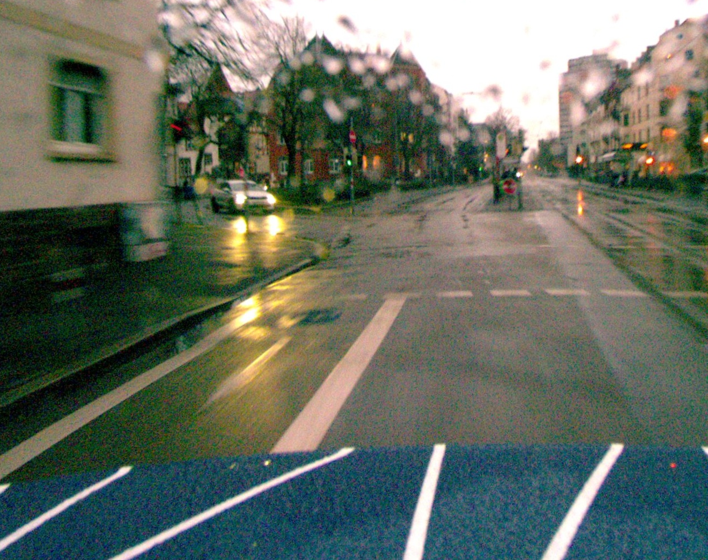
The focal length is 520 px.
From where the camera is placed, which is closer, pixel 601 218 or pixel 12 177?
pixel 12 177

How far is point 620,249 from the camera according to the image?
9692mm

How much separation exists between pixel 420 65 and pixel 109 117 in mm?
67709

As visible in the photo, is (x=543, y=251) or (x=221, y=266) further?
(x=221, y=266)

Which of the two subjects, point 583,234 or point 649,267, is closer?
point 649,267

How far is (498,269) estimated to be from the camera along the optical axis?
852 cm

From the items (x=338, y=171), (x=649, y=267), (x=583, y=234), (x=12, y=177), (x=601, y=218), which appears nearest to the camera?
(x=649, y=267)

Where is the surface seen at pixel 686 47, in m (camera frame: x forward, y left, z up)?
(57.45, -42.98, 29.33)

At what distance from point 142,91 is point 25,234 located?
3611 millimetres

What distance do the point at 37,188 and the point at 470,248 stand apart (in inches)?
306

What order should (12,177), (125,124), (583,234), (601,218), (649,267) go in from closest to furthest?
1. (649,267)
2. (12,177)
3. (125,124)
4. (583,234)
5. (601,218)

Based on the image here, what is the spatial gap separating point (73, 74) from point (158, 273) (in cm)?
373

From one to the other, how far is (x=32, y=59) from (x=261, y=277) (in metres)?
4.90

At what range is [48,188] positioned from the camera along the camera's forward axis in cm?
905

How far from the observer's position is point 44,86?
8700 millimetres

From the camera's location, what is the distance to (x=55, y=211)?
30.3 feet

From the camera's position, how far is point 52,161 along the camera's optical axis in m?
8.96

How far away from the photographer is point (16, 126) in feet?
27.7

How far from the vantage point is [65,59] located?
898 centimetres

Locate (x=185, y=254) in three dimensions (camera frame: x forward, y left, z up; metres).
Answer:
(12.27, 3.50, 0.65)

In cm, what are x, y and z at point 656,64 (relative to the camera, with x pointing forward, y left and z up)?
(6065, -4051, 2812)

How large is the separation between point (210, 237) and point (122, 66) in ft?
23.1

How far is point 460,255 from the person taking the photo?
10.7 metres
